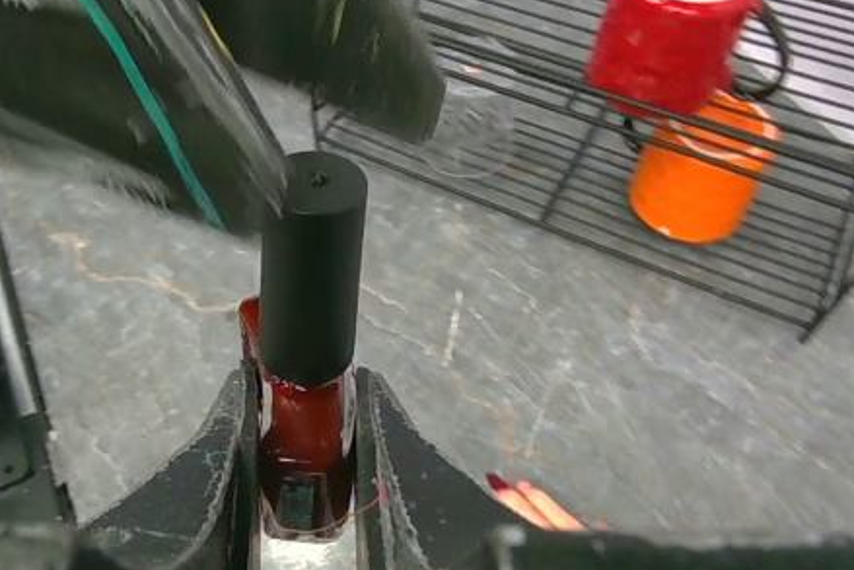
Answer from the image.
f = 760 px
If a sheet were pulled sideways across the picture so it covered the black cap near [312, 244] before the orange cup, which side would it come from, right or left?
Left.

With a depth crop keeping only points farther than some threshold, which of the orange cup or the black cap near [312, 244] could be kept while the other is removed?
The orange cup.

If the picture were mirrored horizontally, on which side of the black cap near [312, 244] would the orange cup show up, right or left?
Left.

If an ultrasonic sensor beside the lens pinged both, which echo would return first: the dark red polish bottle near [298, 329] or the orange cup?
The dark red polish bottle.

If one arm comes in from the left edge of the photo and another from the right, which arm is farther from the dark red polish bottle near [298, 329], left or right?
Right.

